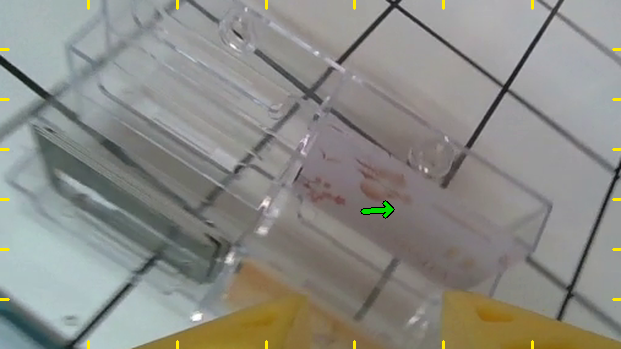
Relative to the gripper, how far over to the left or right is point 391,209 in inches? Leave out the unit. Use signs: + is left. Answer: -0.3
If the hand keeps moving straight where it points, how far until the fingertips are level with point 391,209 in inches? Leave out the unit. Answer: 3.7
